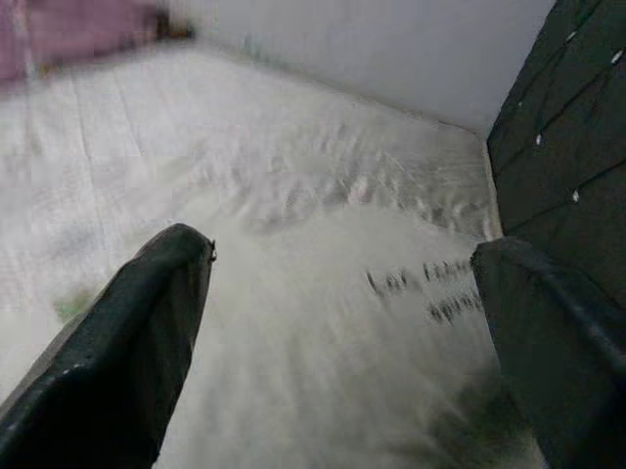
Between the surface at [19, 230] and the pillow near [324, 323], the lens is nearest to the pillow near [324, 323].
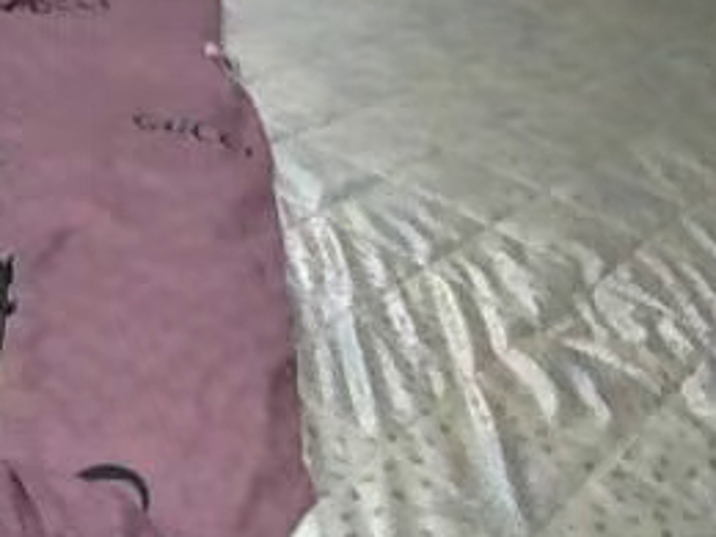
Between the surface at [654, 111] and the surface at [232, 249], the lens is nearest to the surface at [232, 249].
